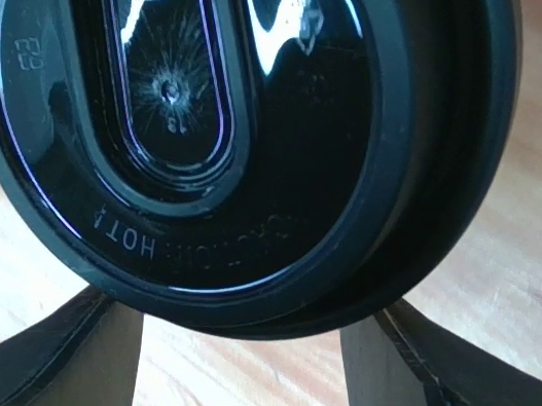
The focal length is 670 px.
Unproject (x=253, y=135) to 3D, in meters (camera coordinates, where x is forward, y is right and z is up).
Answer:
(0.092, -0.003, 0.009)

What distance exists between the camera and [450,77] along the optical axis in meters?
0.090

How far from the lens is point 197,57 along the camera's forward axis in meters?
0.093

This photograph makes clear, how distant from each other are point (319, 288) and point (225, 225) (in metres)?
0.016

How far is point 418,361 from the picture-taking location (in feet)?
0.300

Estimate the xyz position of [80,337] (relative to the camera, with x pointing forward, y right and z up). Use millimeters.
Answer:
(100, -29, -21)

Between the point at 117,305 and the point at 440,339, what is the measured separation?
5.8 centimetres

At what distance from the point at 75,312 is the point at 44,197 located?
20 millimetres

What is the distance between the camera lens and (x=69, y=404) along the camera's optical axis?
0.295 ft

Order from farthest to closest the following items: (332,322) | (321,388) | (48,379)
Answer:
(321,388), (332,322), (48,379)

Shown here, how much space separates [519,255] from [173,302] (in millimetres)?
116

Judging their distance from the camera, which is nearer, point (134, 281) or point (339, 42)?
point (339, 42)

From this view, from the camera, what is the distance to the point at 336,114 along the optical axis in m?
0.087

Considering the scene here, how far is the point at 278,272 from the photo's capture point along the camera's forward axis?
96 millimetres

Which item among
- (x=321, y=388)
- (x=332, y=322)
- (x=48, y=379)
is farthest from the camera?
(x=321, y=388)

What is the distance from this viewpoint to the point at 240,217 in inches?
3.81

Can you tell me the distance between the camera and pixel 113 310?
0.393ft

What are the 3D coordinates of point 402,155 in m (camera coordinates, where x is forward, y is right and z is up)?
(0.084, 0.016, 0.006)

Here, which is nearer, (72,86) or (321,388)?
(72,86)

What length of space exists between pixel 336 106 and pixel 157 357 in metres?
0.185

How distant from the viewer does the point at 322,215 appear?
0.091 m

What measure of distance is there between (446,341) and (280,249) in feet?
0.095
